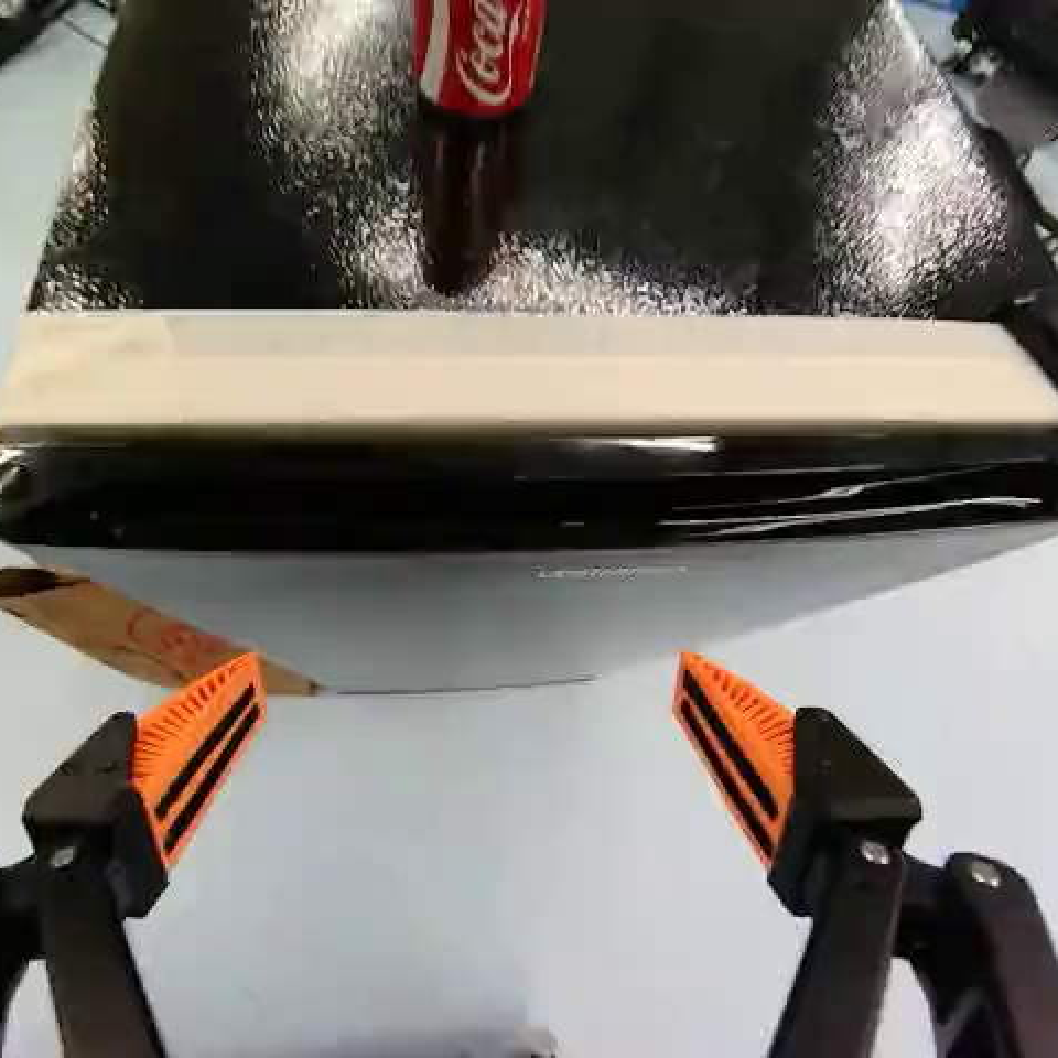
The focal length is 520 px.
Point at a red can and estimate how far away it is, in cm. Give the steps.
Location: (474, 45)
Edge pixels: (415, 58), (536, 58)
Apparent size = 536 - 415 = 121 px
Physical size ≈ 5.6 cm
Distance from the camera = focal length * physical size / apparent size = 520 * 5.6 / 121 = 24.1 cm
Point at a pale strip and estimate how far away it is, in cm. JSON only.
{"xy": [98, 369], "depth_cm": 18.8}
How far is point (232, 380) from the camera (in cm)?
19.1
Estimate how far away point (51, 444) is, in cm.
18.1
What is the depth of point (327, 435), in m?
0.189
